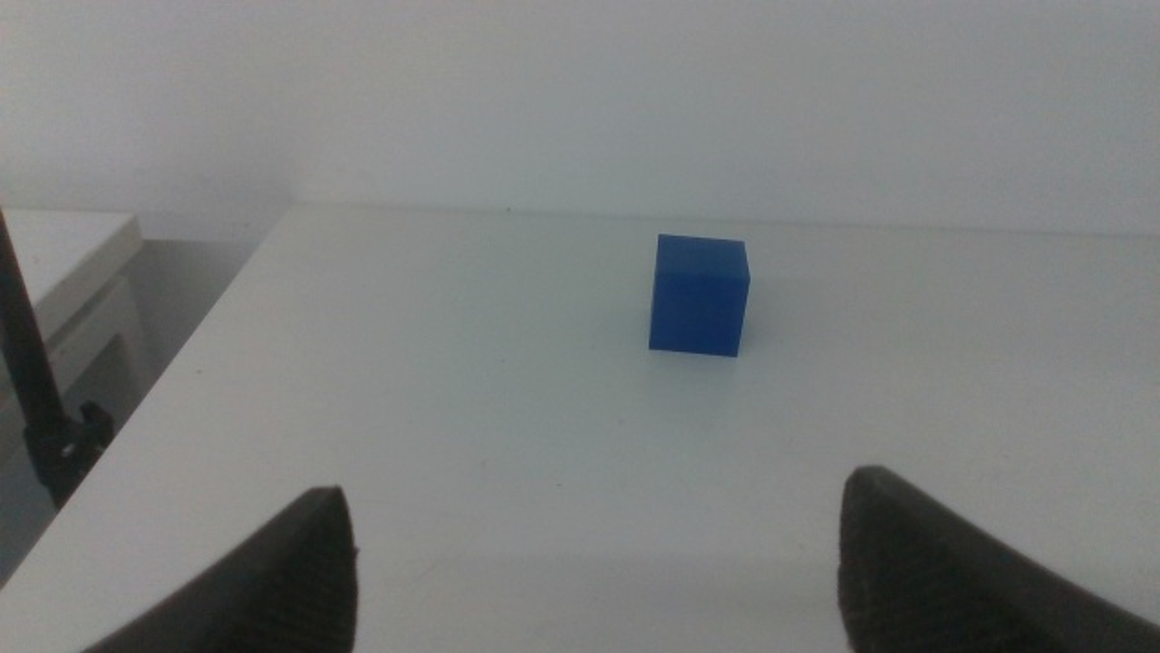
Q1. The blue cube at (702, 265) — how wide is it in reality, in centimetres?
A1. 5.0cm.

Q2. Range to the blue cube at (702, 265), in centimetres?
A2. 44.8cm.

